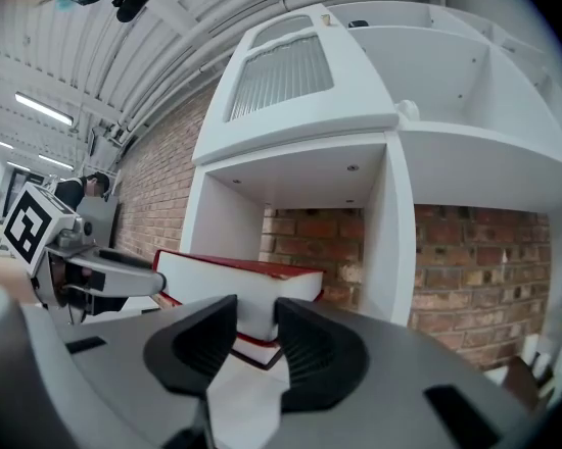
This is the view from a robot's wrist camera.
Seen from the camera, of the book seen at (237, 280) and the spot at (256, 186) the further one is the spot at (256, 186).
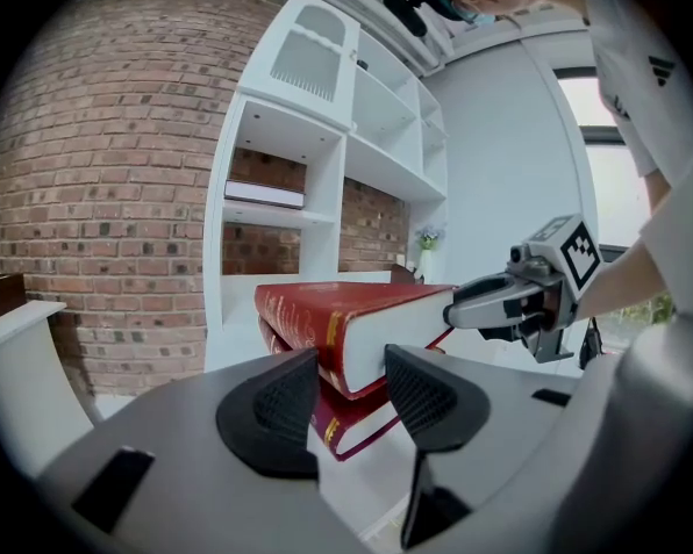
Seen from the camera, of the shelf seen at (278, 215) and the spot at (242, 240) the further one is the spot at (242, 240).
